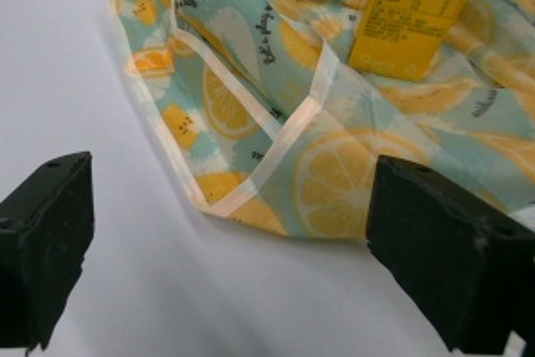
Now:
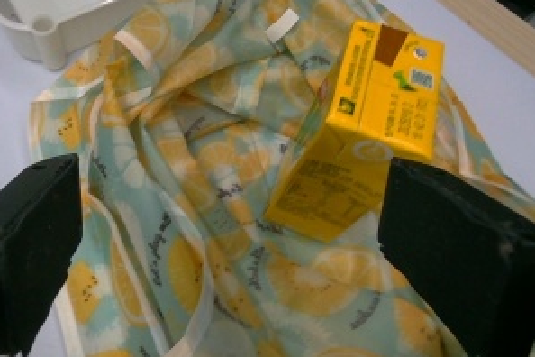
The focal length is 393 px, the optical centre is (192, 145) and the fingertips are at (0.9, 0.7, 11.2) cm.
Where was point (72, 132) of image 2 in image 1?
[146, 13]
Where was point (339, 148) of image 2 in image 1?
out of view
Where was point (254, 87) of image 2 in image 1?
out of view
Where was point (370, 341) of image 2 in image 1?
[498, 125]
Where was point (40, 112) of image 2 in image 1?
out of view
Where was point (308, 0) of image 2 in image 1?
out of view
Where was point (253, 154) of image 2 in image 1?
[324, 21]
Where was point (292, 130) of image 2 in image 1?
[358, 1]
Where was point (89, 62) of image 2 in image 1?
out of view
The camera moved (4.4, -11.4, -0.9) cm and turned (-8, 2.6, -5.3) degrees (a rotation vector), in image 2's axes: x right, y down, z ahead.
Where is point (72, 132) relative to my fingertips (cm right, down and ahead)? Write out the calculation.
In image 1: (146, 13)
Lens distortion: small
Without the rotation = (146, 13) rotated by (8, -2.6, 5.3) degrees = (140, -57)
Parallax in y = -57 - 132 = -189 px
Pixels from centre = -57 - 145 = -202 px
Depth = (focal length · move down - pixels from centre · move ahead) / parallax = (393 · (-11.4) - (-202) · (-0.9)) / (-189) = (-4480.2 - 181.8) / (-189) = -4662 / (-189) = 24.7 cm
Right of the camera = (x - centre x) · depth / focal length = (72 - 192) · 24.7 / 393 = -7.5 cm
Down from the camera = (y - centre y) · depth / focal length = (132 - 145) · 24.7 / 393 = -0.8 cm
Offset = (right, down, depth) - fingertips = (-7.5, -0.8, 24.7) - (0.9, 0.7, 11.2) = (-8.4, -1.5, 13.5) cm
Between the fingers? no
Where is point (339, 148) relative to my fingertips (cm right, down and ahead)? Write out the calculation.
In image 1: out of view, so can't triangulate
Depth by eye ≈ 15.6 cm
Right of the camera = (x - centre x) · depth / focal length = (339 - 192) · 15.6 / 393 = 5.8 cm
Down from the camera = (y - centre y) · depth / focal length = (148 - 145) · 15.6 / 393 = 0.1 cm
Offset = (right, down, depth) - fingertips = (5.8, 0.1, 15.6) - (0.9, 0.7, 11.2) = (4.9, -0.6, 4.4) cm
Between the fingers? no
